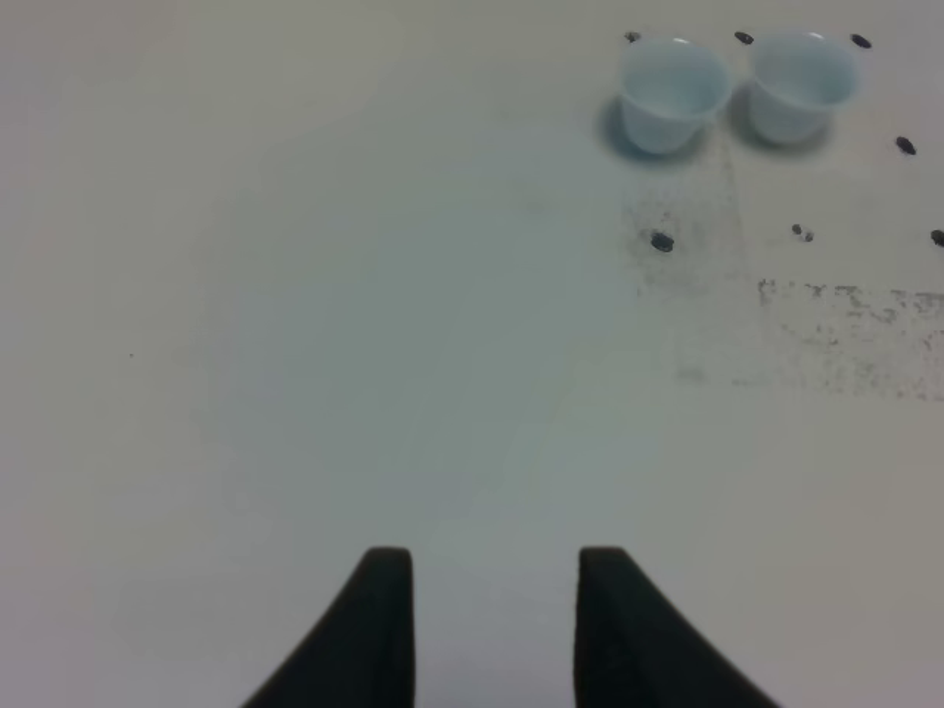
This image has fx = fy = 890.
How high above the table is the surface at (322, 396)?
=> about 0.000 m
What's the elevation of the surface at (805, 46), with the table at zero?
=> about 0.039 m
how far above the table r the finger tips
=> about 0.224 m
